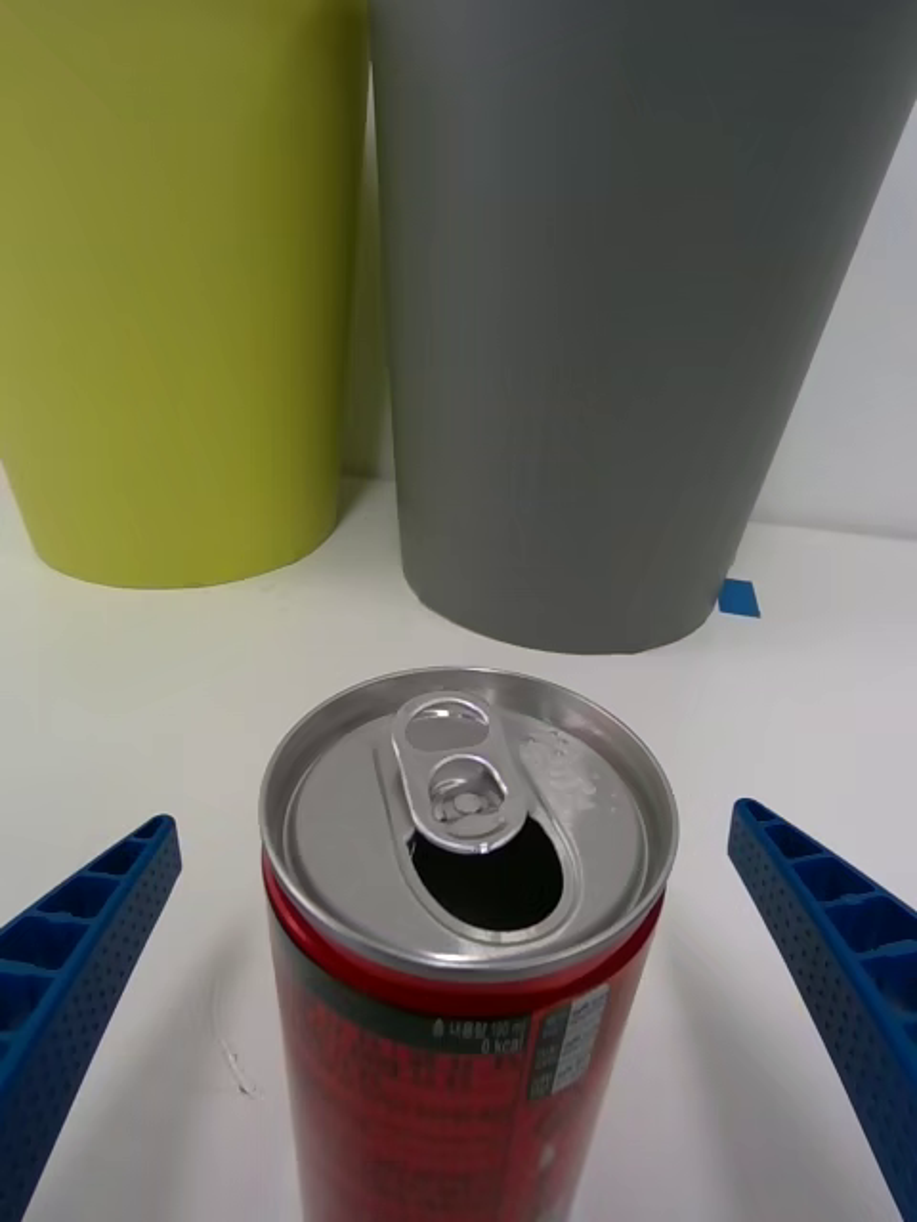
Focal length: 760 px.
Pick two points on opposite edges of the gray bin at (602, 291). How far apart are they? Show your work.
Physical span ≈ 16.1 cm
Edges: (388, 326), (822, 326)
Span in the image = 822 − 388 = 434 px
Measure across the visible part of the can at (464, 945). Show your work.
Physical span ≈ 4.4 cm
Edges: (272, 945), (648, 945)
Span in the image = 648 − 272 = 376 px
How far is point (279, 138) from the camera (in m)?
0.265
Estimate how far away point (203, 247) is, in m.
0.270
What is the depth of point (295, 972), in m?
0.087
